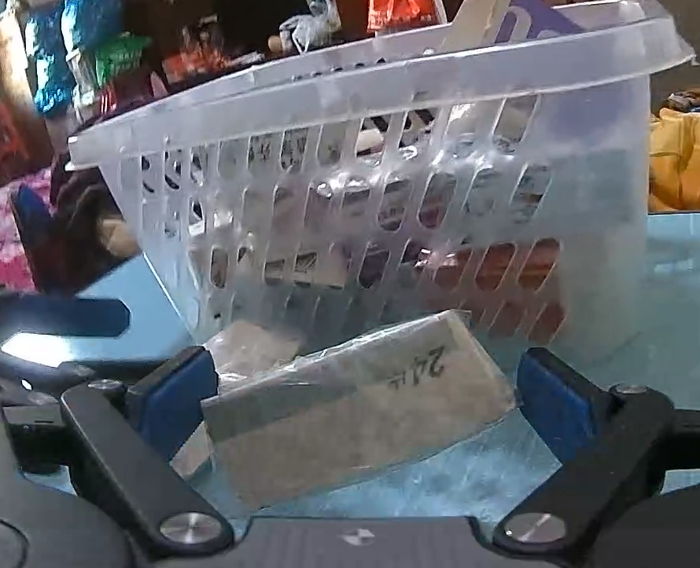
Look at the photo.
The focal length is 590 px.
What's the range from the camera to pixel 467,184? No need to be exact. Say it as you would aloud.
Nineteen centimetres.
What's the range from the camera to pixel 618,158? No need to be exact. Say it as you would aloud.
Seventeen centimetres.
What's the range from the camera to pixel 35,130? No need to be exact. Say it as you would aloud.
Three hundred twenty-six centimetres.
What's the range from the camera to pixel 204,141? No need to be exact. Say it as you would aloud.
Twenty-two centimetres.
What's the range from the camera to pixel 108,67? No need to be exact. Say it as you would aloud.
Two hundred eighty-five centimetres.
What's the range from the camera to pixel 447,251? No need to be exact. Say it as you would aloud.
Twenty-one centimetres.
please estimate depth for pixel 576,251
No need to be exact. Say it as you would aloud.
Nineteen centimetres.
